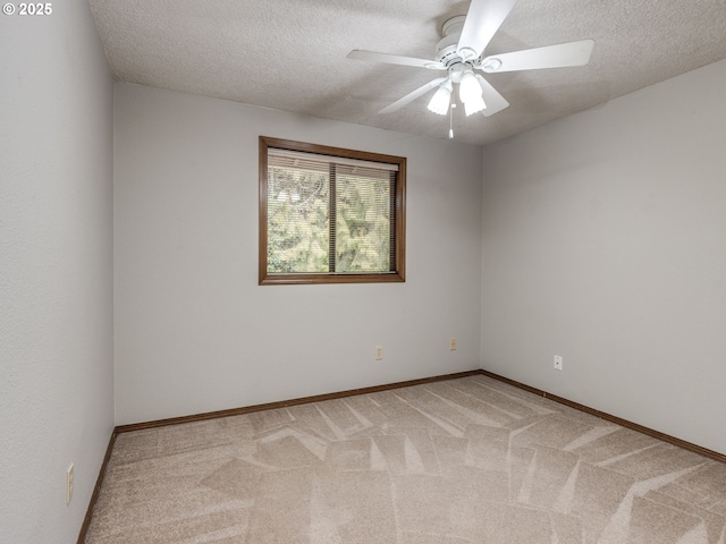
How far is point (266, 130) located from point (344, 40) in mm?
1193

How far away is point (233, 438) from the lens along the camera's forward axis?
2621 millimetres

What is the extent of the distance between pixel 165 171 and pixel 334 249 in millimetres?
1495

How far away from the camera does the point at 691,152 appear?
252 cm

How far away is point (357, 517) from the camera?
1.81m

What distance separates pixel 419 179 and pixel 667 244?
2101 millimetres

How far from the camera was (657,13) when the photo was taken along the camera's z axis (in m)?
1.92

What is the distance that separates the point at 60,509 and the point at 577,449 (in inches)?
107

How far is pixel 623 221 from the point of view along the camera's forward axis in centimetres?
290

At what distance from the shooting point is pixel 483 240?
13.9 feet

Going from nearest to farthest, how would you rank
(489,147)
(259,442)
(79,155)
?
(79,155) < (259,442) < (489,147)

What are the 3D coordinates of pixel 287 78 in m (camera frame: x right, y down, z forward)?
(-0.52, -1.33, 2.65)

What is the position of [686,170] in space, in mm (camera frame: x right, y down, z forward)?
(2141, -671, 2537)

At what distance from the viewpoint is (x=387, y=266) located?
12.6 feet

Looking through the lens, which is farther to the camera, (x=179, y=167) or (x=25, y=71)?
(x=179, y=167)

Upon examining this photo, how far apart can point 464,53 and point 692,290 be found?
213cm

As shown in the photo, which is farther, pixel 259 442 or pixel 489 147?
pixel 489 147

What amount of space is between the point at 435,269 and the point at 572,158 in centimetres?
157

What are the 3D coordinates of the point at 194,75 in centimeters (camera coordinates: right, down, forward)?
(-114, -133, 259)

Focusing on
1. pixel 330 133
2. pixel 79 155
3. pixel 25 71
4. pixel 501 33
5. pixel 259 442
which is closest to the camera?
pixel 25 71

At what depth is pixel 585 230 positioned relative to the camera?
3174 millimetres

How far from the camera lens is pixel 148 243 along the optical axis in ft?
9.07

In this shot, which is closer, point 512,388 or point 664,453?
point 664,453
